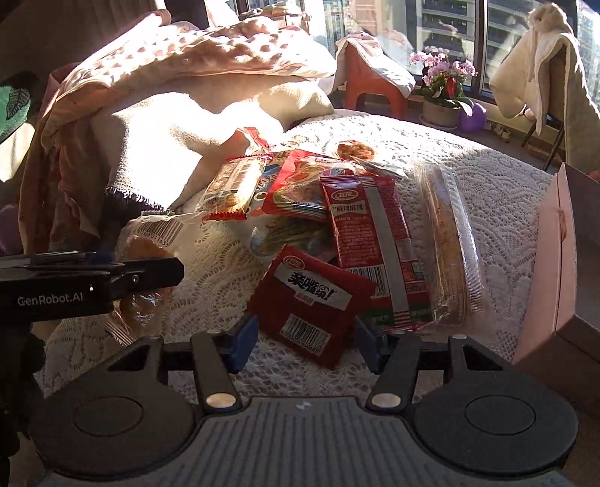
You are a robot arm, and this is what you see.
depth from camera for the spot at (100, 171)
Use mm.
Approximately 304 millimeters
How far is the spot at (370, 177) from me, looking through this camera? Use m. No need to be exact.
Approximately 0.23 meters
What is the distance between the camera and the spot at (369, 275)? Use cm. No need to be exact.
Approximately 18 centimeters
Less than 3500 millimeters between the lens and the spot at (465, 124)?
Yes
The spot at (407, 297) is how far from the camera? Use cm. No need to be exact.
Approximately 17 centimeters
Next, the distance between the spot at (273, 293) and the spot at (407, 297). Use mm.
Approximately 90 millimeters
